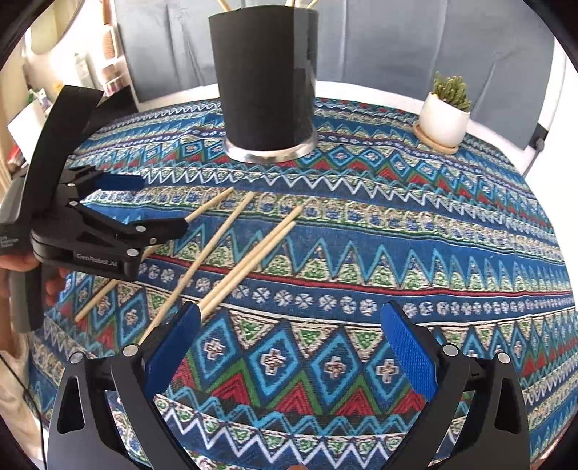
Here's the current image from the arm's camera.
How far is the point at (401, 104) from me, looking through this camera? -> Approximately 400 mm.
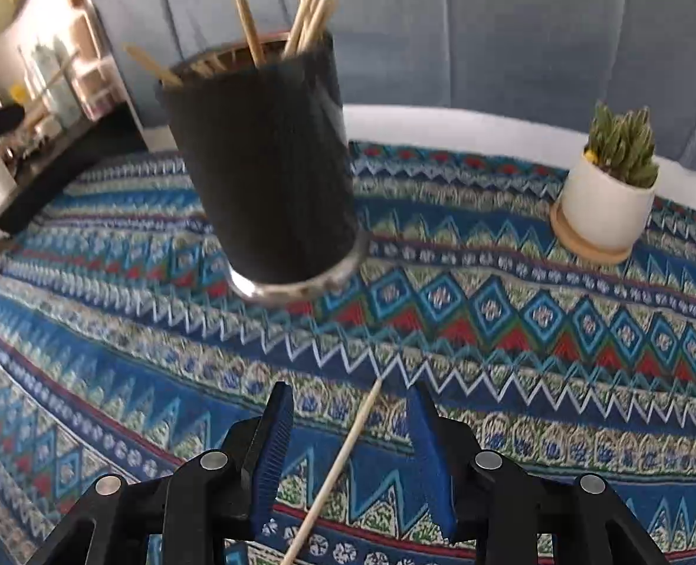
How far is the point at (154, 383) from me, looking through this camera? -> Approximately 223 mm.
